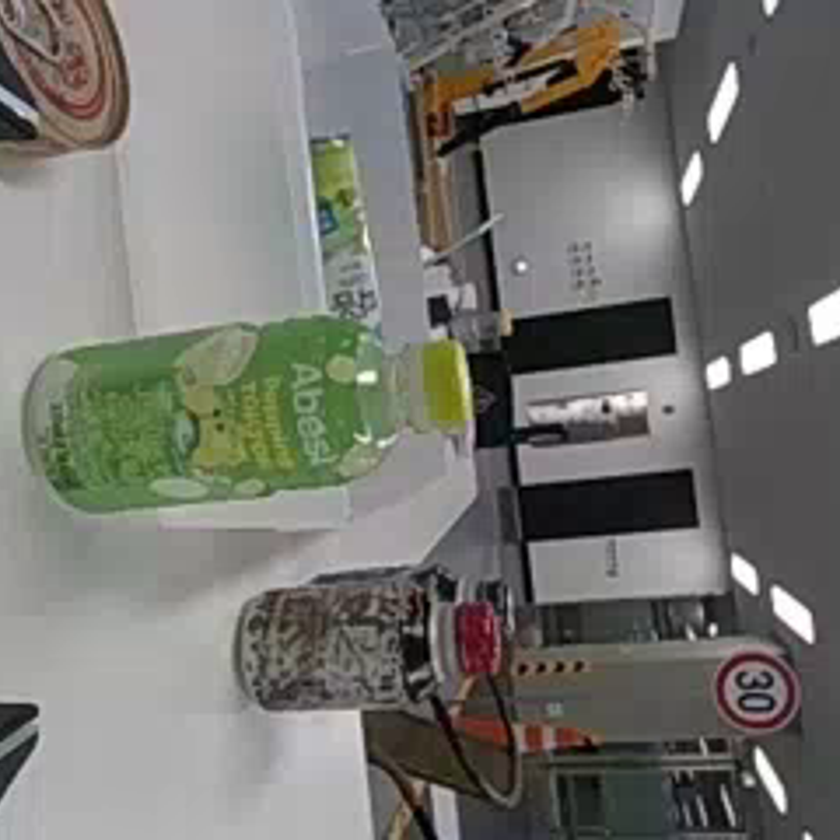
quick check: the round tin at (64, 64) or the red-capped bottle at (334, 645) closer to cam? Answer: round tin
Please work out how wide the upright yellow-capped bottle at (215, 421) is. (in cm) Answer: 6.1
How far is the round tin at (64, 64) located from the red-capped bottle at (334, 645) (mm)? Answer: 283
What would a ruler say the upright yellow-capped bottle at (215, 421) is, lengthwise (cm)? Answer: 14.7
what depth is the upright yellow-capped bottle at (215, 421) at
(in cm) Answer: 25.6
